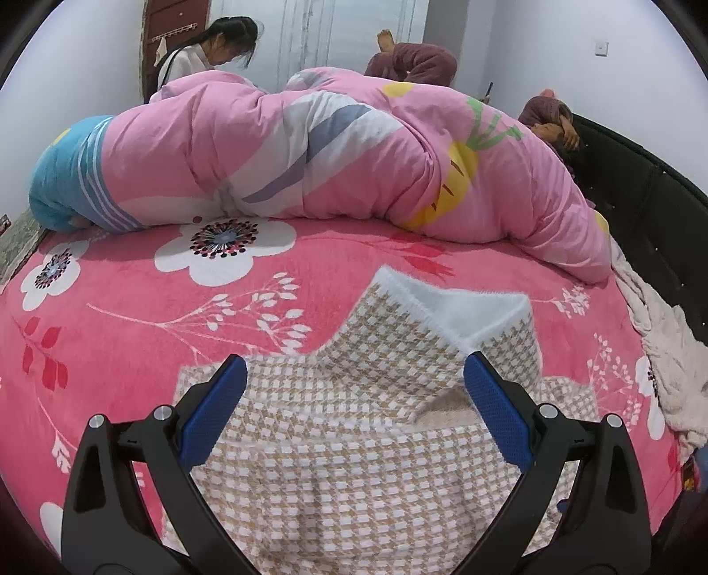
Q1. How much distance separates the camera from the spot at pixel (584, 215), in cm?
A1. ~40.7cm

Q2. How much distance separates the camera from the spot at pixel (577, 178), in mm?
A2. ~761mm

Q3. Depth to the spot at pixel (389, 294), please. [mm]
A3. ~232mm

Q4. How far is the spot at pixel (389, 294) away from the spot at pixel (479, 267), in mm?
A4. ~279mm

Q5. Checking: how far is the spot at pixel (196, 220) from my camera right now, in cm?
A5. ~44.6cm

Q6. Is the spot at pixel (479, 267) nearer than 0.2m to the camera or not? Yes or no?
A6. no

